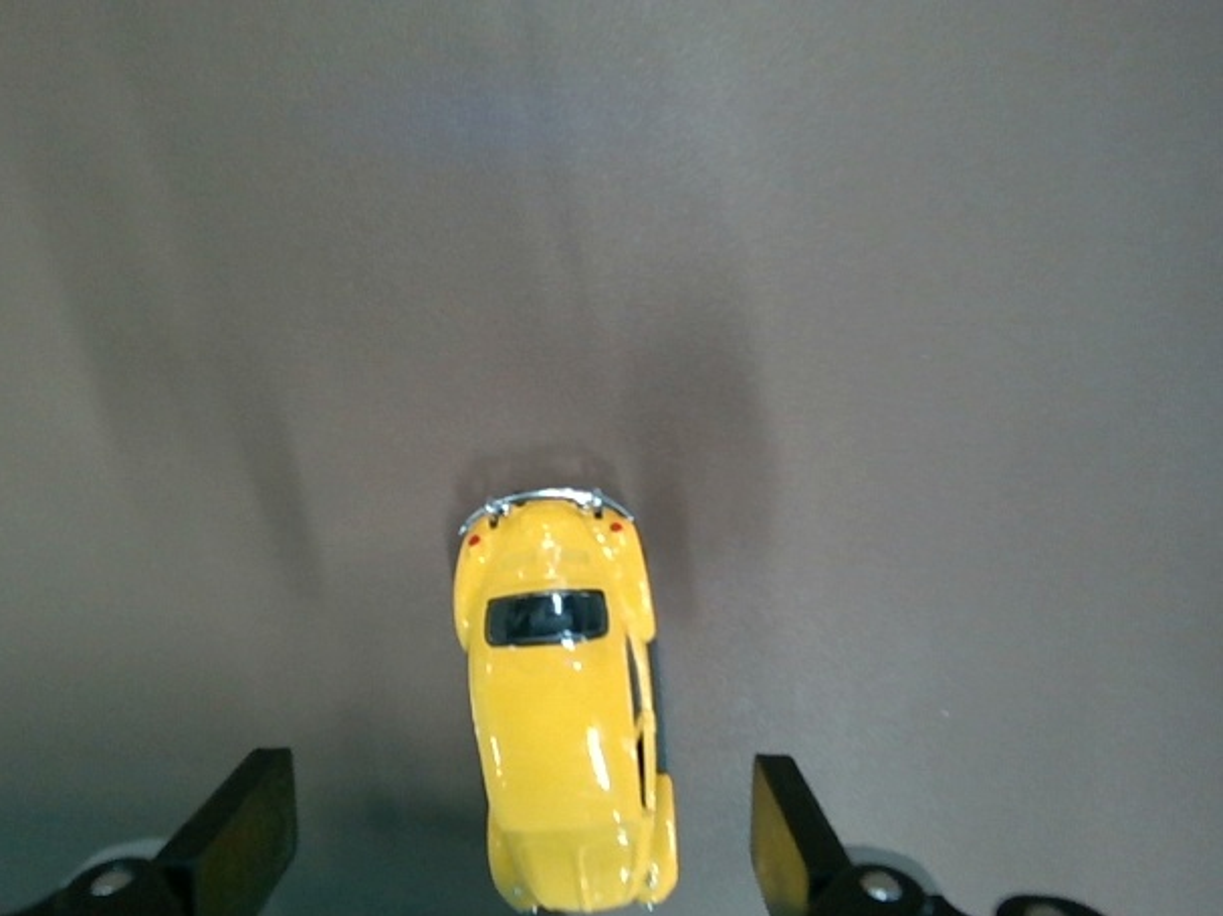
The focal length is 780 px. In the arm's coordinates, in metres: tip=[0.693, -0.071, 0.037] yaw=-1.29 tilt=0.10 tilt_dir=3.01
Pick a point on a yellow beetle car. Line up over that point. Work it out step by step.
Yellow beetle car: at (560, 707)
Where the gripper would land: (532, 761)
Error right in the picture ≈ 0.006 m
Error up in the picture ≈ 0.012 m
Picture right, in the arm's axes = (cos(yaw), sin(yaw)) = (cos(-1.29), sin(-1.29)) = (0.277, -0.961)
Picture up, in the arm's axes = (-sin(yaw), cos(yaw)) = (0.961, 0.277)
Move = error right · picture right + error up · picture up = 0.006 · (0.277, -0.961) + 0.012 · (0.961, 0.277) = (0.013, -0.002) m
Goal = tip + move = (0.693, -0.071) + (0.013, -0.002) = (0.706, -0.073) m
Distance to move = √(0.013² + (-0.002)²) = 0.013 m
Already lined up (within 0.02 m)? 0.013 < 0.02, so yes
